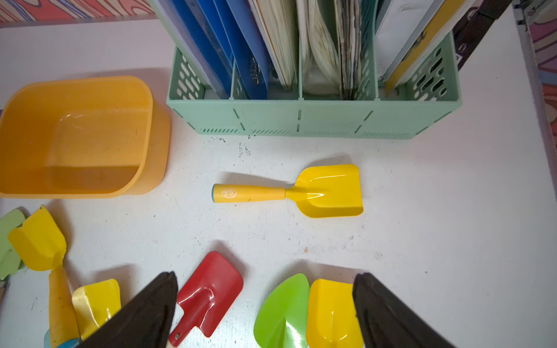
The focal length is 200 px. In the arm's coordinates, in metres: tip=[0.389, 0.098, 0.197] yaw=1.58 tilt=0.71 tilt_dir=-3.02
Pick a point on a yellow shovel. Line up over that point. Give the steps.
Yellow shovel: at (325, 192)
Where the gripper would land: (282, 246)
Gap right in the picture ~ 0.063 m
Gap up in the picture ~ 0.070 m
Picture right, in the arm's axes = (cos(yaw), sin(yaw)) = (cos(1.58), sin(1.58)) = (-0.009, 1.000)
Picture up, in the arm's axes = (-sin(yaw), cos(yaw)) = (-1.000, -0.009)
Move = gap right * picture right + gap up * picture up = 0.063 * (-0.009, 1.000) + 0.070 * (-1.000, -0.009) = (-0.071, 0.062) m
Goal = tip + move = (0.389, 0.098) + (-0.071, 0.062) = (0.318, 0.160) m
Distance to move = sqrt((-0.071)**2 + 0.062**2) = 0.094 m
Already lined up (within 0.02 m)? 0.094 >= 0.02, so no
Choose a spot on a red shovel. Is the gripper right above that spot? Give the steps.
Red shovel: at (211, 289)
Where the gripper would land: (282, 246)
Gap right in the picture ~ -0.097 m
Gap up in the picture ~ -0.053 m
Picture right, in the arm's axes = (cos(yaw), sin(yaw)) = (cos(1.58), sin(1.58)) = (-0.009, 1.000)
Picture up, in the arm's axes = (-sin(yaw), cos(yaw)) = (-1.000, -0.009)
Move = gap right * picture right + gap up * picture up = -0.097 * (-0.009, 1.000) + (-0.053) * (-1.000, -0.009) = (0.054, -0.097) m
Goal = tip + move = (0.389, 0.098) + (0.054, -0.097) = (0.443, 0.001) m
Distance to move = sqrt(0.054**2 + (-0.097)**2) = 0.111 m
Lined up (within 0.02 m)? 0.111 >= 0.02, so no
